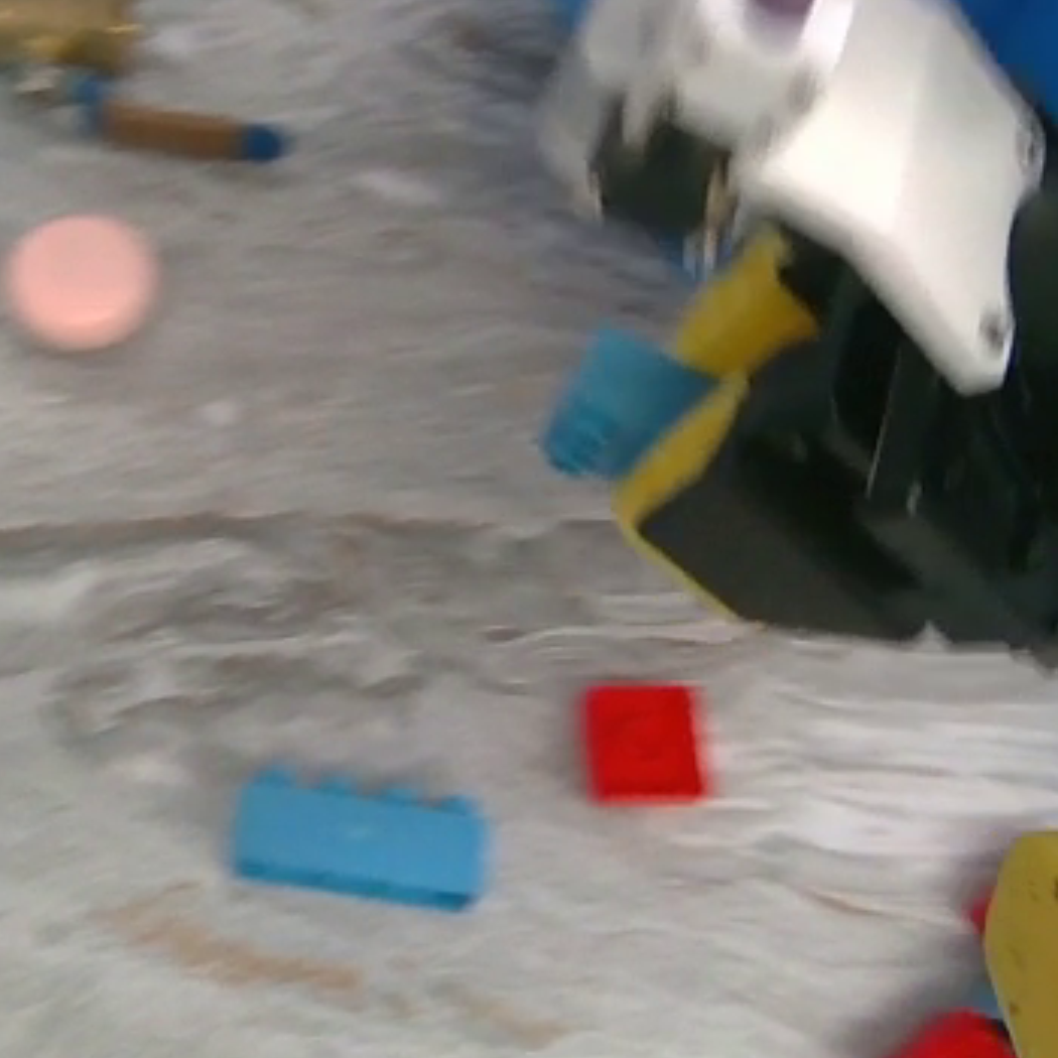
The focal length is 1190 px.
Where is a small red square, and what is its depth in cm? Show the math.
Position in the image: (642, 723)
Edge pixels: (643, 684), (643, 802)
Apparent size = 802 - 684 = 118 px
Real size ≈ 3.2 cm
Depth = focal length · real size / apparent size = 1190 · 3.2 / 118 = 32.3 cm
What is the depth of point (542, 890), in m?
0.319
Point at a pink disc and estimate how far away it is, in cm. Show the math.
Position in the image: (83, 276)
Edge pixels: (7, 282), (155, 282)
Apparent size = 155 - 7 = 148 px
Real size ≈ 4.7 cm
Depth = focal length · real size / apparent size = 1190 · 4.7 / 148 = 37.8 cm
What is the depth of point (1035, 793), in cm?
34.0
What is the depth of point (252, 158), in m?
0.435
